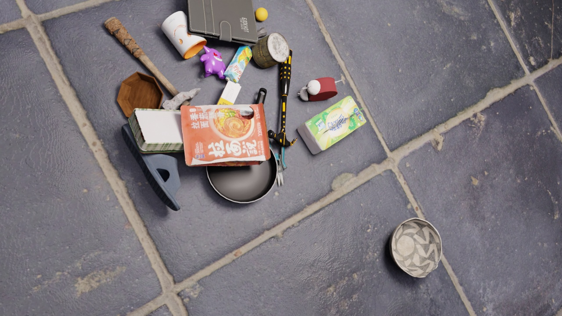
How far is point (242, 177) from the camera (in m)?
1.14
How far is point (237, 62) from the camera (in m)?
1.17
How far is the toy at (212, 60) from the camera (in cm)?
117.0
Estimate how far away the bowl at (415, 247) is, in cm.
126.6
